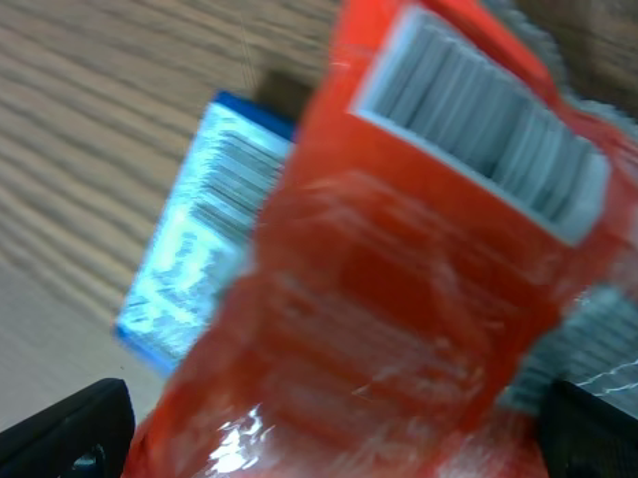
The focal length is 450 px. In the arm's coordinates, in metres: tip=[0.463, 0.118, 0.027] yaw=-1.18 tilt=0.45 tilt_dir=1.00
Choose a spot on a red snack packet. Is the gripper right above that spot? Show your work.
Red snack packet: at (497, 254)
Where the gripper would land: (328, 404)
Gap right in the picture ≈ 0.033 m
Gap up in the picture ≈ 0.035 m
Picture right, in the arm's axes = (cos(yaw), sin(yaw)) = (cos(-1.18), sin(-1.18)) = (0.381, -0.925)
Picture up, in the arm's axes = (-sin(yaw), cos(yaw)) = (0.925, 0.381)
Move = gap right * picture right + gap up * picture up = 0.033 * (0.381, -0.925) + 0.035 * (0.925, 0.381) = (0.045, -0.017) m
Target = tip + move = (0.463, 0.118) + (0.045, -0.017) = (0.508, 0.101) m
Distance to move = sqrt(0.045^2 + (-0.017)^2) = 0.048 m
Lined up (within 0.02 m)? 0.048 >= 0.02, so no
